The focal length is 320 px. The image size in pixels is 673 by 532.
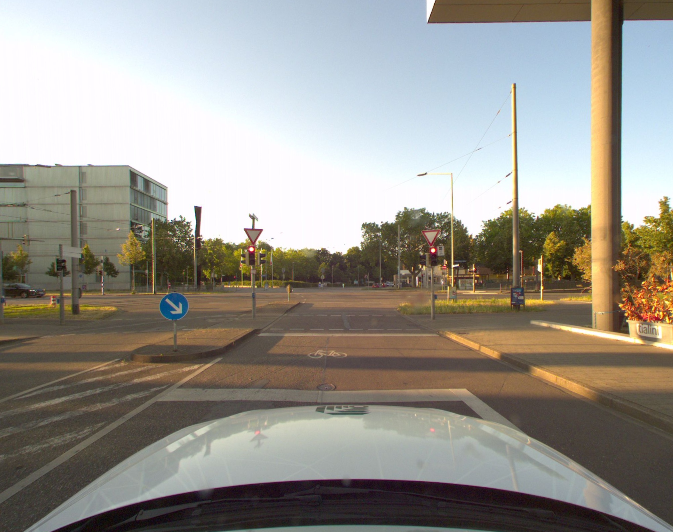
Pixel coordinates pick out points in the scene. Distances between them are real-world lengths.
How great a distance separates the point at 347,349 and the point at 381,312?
32.1 feet

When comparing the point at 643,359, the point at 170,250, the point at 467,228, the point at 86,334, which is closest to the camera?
the point at 643,359

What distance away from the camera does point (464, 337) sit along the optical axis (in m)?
8.59

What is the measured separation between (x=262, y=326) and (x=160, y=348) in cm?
481

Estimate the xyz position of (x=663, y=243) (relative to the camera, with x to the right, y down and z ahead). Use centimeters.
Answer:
(2222, -150, 2200)

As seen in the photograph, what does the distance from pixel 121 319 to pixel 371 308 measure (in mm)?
13266

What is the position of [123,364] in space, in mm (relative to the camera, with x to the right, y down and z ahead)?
(-4271, 1957, 6407)

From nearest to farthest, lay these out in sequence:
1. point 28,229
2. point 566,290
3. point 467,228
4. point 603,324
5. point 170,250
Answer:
point 603,324, point 566,290, point 467,228, point 170,250, point 28,229

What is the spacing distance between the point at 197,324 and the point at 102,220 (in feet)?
240

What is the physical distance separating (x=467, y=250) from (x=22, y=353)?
70.7m

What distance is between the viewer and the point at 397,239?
218ft

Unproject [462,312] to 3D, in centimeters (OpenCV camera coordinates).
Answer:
(638, 238, 1630)

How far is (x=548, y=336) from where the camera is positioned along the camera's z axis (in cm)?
835

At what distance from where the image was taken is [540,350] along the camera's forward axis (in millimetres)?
6714

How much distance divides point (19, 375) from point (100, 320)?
11455 mm

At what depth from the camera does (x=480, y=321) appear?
41.3 feet

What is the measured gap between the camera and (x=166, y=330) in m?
11.4

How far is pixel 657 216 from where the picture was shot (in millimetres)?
23598

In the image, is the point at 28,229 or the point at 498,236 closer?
the point at 498,236

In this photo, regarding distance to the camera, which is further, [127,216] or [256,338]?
[127,216]

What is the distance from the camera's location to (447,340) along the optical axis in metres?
8.81

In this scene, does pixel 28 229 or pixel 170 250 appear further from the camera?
pixel 28 229

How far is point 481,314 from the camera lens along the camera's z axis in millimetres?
15260
